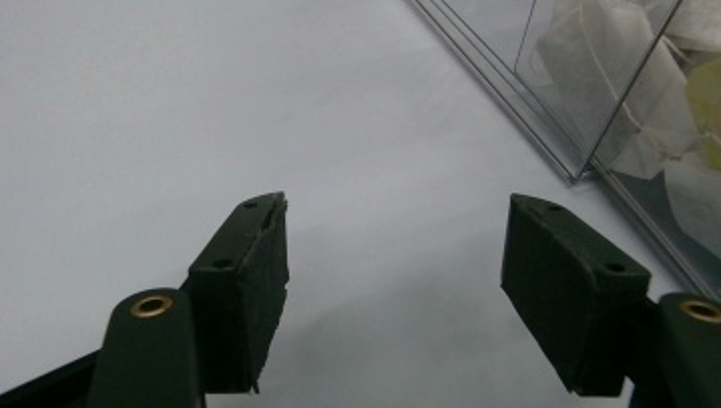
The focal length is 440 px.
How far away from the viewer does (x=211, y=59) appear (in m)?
0.195

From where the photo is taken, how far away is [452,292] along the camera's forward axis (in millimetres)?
125

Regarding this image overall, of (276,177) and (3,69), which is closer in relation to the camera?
(276,177)

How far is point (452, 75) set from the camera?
18.5 centimetres

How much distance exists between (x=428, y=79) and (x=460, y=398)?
0.125 meters

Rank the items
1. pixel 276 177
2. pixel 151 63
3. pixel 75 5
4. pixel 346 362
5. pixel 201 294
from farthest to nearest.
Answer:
pixel 75 5 → pixel 151 63 → pixel 276 177 → pixel 346 362 → pixel 201 294

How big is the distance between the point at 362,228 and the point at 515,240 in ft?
0.181

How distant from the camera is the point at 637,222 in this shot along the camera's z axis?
13.8 centimetres

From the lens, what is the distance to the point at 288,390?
109mm

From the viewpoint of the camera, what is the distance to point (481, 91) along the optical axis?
7.02 inches

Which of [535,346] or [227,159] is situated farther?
[227,159]

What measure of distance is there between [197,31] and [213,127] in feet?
0.235

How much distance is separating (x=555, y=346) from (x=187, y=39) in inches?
7.94

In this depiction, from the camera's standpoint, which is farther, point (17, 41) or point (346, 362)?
point (17, 41)

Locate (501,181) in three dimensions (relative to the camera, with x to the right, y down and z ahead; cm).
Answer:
(4.8, -0.8, 14.9)

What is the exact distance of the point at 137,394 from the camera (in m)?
0.048

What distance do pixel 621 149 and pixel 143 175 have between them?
0.156m

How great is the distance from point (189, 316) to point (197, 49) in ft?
0.563

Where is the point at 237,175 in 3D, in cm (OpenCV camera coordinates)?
(-4.3, -1.0, 15.3)

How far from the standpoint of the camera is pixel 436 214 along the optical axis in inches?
5.57

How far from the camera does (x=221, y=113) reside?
17.3 cm

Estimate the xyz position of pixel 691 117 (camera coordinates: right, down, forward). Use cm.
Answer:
(8.0, -2.1, 10.5)

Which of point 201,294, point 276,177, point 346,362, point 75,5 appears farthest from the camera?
point 75,5
